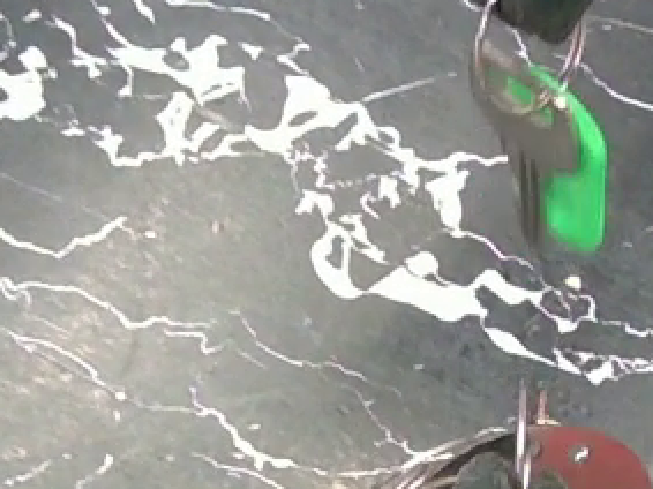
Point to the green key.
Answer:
[571, 169]

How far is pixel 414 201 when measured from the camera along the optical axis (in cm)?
29.6

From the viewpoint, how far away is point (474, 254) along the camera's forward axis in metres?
0.286

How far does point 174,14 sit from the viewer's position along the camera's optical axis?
33.1cm

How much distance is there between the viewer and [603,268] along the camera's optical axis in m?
0.281

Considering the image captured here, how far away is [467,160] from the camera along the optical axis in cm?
30.1

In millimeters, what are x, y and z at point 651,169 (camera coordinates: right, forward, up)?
(98, 294, 23)

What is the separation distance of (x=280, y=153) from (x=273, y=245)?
3.0cm

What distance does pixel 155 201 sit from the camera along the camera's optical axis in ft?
0.991

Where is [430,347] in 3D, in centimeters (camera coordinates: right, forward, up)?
(2.9, 27.5, -2.8)

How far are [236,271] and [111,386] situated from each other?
0.149 feet

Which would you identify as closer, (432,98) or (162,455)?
(162,455)

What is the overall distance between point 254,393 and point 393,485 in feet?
0.148

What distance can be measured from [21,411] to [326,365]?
7.9 centimetres

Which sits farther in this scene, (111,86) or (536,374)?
(111,86)

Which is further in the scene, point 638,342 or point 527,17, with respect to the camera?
point 638,342

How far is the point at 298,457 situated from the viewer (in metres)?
0.265

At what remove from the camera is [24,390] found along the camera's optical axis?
28.0cm
